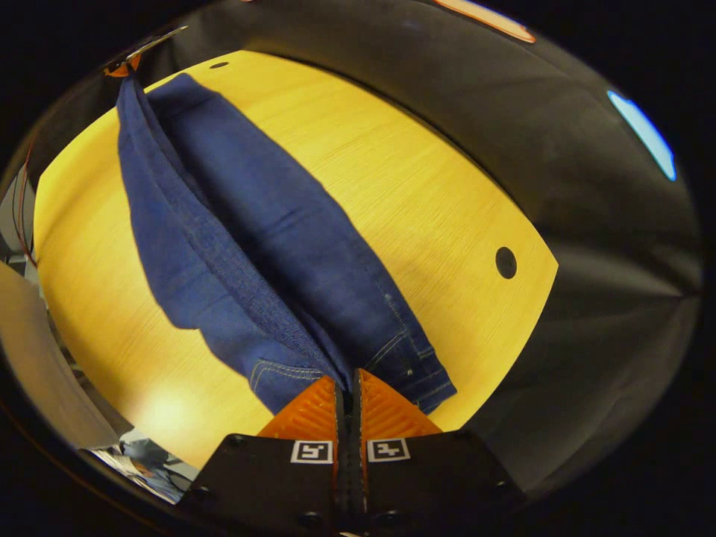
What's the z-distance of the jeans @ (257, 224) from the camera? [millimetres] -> Approximately 238 millimetres
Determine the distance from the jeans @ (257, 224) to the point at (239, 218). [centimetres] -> Approximately 2.4 centimetres
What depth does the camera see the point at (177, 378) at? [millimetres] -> Approximately 187 millimetres
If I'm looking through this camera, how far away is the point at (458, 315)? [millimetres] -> Approximately 278 millimetres
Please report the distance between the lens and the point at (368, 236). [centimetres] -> Approximately 26.5 centimetres
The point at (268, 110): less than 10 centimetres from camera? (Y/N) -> N
